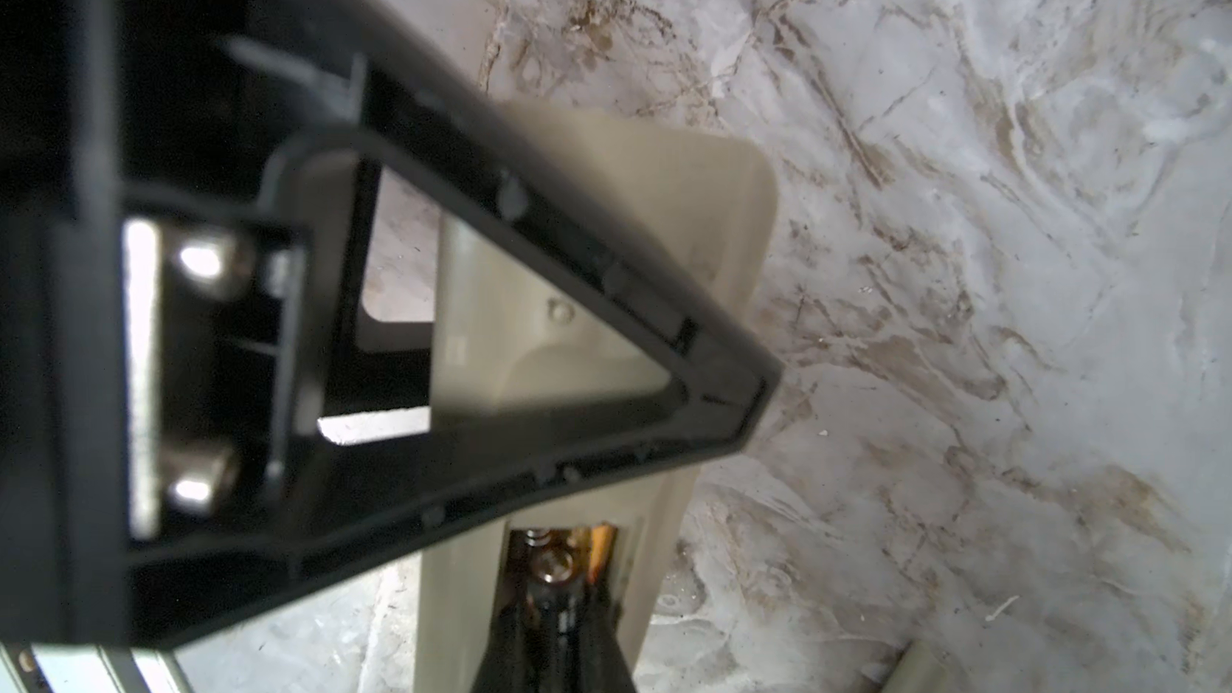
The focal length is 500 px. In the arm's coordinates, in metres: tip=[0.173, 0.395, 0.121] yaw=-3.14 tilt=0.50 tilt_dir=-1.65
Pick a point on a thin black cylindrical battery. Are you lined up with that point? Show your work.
Thin black cylindrical battery: at (550, 646)
Going straight down, the gripper lands at: (546, 631)
Gap right in the picture ≈ 0.001 m
Gap up in the picture ≈ 0.003 m
Picture right, in the arm's axes = (cos(yaw), sin(yaw)) = (cos(-3.14), sin(-3.14)) = (-1.000, -0.002)
Picture up, in the arm's axes = (-sin(yaw), cos(yaw)) = (0.002, -1.000)
Move = gap right * picture right + gap up * picture up = 0.001 * (-1.000, -0.002) + 0.003 * (0.002, -1.000) = (-0.001, -0.003) m
Target = tip + move = (0.173, 0.395) + (-0.001, -0.003) = (0.172, 0.392) m
Length of the move = sqrt((-0.001)^2 + (-0.003)^2) = 0.003 m
Lined up (within 0.02 m)? 0.003 < 0.02, so yes
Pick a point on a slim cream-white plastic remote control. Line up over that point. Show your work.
Slim cream-white plastic remote control: at (713, 217)
Going straight down, the gripper lands at: (546, 631)
Gap right in the picture ≈ 0.021 m
Gap up in the picture ≈ 0.066 m
Picture right, in the arm's axes = (cos(yaw), sin(yaw)) = (cos(-3.14), sin(-3.14)) = (-1.000, -0.002)
Picture up, in the arm's axes = (-sin(yaw), cos(yaw)) = (0.002, -1.000)
Move = gap right * picture right + gap up * picture up = 0.021 * (-1.000, -0.002) + 0.066 * (0.002, -1.000) = (-0.021, -0.066) m
Target = tip + move = (0.173, 0.395) + (-0.021, -0.066) = (0.152, 0.329) m
Length of the move = sqrt((-0.021)^2 + (-0.066)^2) = 0.069 m
Lined up to begin with (within 0.02 m)? 0.069 >= 0.02, so no
